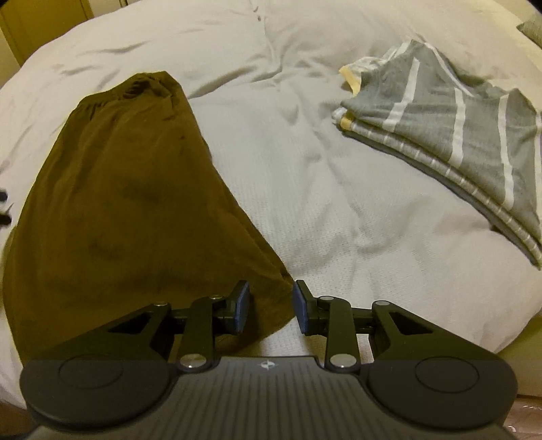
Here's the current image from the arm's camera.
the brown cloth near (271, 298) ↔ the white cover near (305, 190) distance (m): 0.107
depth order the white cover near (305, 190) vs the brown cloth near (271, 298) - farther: white cover
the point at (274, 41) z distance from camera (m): 0.362
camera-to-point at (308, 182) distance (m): 0.232
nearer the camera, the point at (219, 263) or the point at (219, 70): point at (219, 263)
